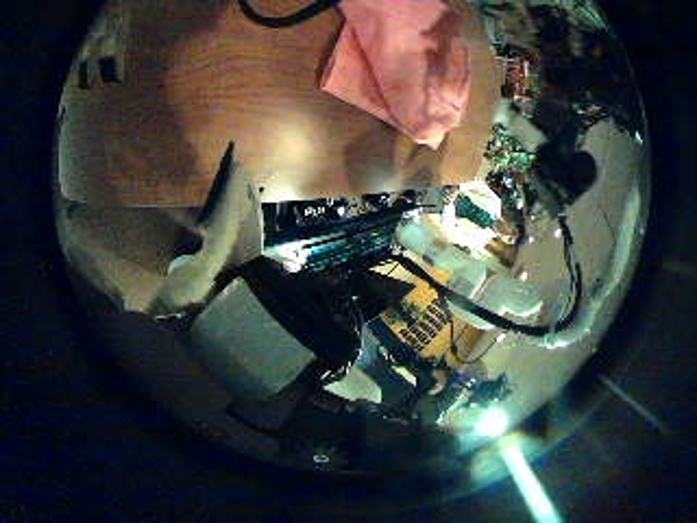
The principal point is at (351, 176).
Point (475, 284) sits 32 centimetres from the camera.
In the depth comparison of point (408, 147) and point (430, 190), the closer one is point (408, 147).
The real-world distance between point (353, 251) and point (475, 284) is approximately 36 centimetres.
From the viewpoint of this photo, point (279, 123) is 17 centimetres away.
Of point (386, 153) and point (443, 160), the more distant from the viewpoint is point (443, 160).
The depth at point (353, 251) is 45 centimetres.
